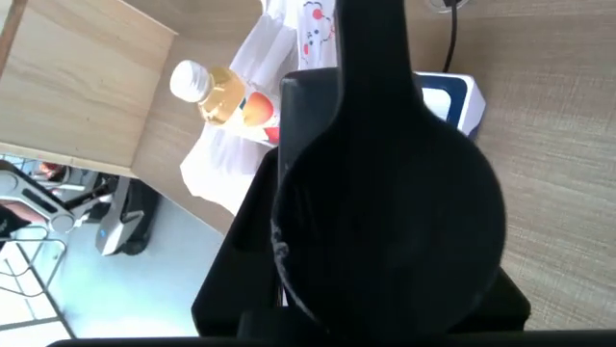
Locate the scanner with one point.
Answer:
(450,97)

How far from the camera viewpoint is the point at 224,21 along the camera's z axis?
614mm

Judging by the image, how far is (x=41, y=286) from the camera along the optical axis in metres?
2.366

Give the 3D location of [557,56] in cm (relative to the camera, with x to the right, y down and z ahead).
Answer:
(23.8, -11.0, 29.6)

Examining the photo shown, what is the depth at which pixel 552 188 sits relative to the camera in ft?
0.899

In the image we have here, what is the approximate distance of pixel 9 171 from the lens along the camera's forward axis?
4.555 ft

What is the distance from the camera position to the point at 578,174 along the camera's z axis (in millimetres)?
267

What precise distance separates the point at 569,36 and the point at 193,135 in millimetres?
552

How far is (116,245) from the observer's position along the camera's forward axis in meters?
1.692

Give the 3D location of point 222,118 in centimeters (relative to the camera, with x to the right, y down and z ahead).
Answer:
(-9.5, -6.0, 35.2)

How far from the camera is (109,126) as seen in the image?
26.09 inches

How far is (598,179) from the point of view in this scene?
0.850ft

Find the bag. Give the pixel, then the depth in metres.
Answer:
(289,58), 0.472 metres

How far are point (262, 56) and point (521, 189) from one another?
1.269 ft

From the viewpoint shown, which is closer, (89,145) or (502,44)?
(502,44)

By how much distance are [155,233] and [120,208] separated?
24.4 centimetres

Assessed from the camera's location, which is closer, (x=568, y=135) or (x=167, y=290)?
(x=568, y=135)

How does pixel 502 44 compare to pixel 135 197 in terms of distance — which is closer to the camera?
pixel 502 44

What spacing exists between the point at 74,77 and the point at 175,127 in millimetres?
203

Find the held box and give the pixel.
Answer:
(306,108)

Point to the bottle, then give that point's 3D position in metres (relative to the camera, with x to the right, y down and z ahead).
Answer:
[217,91], at (-0.099, -0.088, 0.342)
